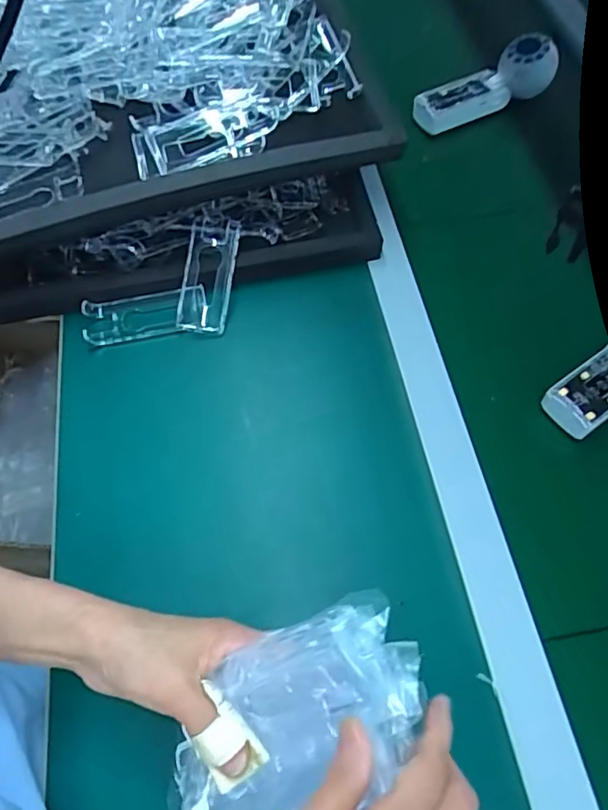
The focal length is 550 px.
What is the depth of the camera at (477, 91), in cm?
60.5
